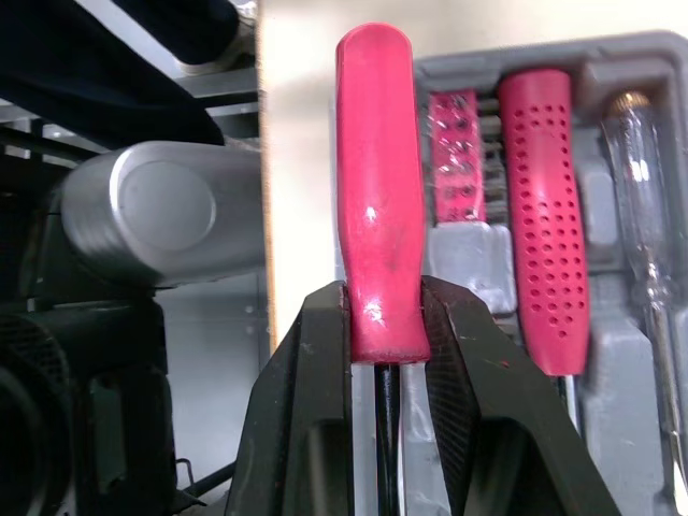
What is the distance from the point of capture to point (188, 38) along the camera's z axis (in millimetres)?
811

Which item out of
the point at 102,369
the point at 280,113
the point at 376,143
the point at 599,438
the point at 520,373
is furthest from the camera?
the point at 102,369

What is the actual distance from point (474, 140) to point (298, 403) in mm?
117

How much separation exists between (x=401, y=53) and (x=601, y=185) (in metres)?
0.089

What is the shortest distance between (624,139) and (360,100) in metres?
0.101

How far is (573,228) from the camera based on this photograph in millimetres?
137

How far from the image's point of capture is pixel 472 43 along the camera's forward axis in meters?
0.157

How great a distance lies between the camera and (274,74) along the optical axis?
172mm

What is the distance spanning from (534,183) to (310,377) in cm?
11.1

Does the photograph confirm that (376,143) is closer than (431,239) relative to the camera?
Yes

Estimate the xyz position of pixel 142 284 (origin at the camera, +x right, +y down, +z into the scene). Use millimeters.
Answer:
(-123, 14, 255)

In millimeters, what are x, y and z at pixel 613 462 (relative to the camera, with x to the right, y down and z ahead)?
(83, 63, 130)

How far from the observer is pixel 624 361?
0.132m

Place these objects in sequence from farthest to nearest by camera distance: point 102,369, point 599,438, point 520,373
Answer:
1. point 102,369
2. point 599,438
3. point 520,373

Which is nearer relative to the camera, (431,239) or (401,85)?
(401,85)

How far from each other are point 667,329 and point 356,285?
10.9cm

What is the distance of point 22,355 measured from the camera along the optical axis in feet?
0.642

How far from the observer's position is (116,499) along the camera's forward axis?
206mm

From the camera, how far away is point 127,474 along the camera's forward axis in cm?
21.1

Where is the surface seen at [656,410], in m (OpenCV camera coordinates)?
(0.097, 0.046, 0.130)

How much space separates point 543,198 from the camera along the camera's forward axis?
138 millimetres

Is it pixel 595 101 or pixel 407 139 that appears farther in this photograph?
pixel 595 101
